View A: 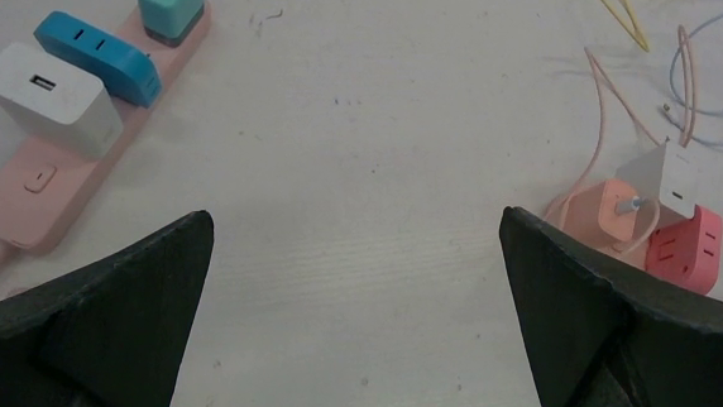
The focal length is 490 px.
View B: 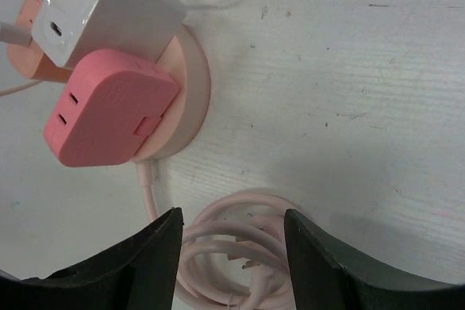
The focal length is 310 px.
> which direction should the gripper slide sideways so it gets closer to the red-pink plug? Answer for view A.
right
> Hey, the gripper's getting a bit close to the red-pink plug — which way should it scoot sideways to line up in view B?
left
